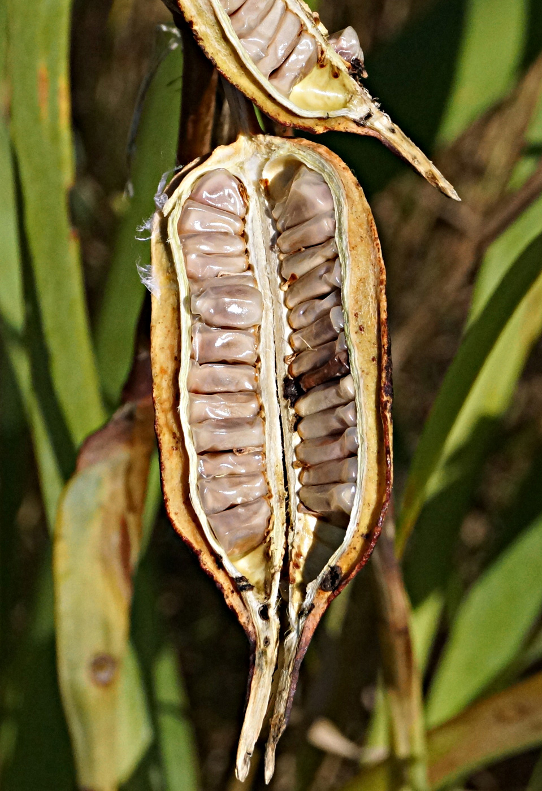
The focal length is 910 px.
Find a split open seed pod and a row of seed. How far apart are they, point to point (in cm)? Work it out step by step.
Split open seed pod: pixel (270, 387), depth ≈ 9.9 cm
Row of seed: pixel (225, 365), depth ≈ 9.5 cm
Gap across the image ≈ 0.5 cm
Depth gap = 9.9 - 9.5 = 0.4 cm
Total distance = √(gap across the image² + depth gap²) = √(0.5² + 0.4²) = 0.6 cm
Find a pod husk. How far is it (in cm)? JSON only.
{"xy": [369, 397], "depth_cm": 8.8}
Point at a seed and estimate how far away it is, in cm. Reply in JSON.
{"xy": [228, 434], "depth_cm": 9.3}
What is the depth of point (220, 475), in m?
0.09
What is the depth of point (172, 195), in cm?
8.9
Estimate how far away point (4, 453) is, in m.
0.14
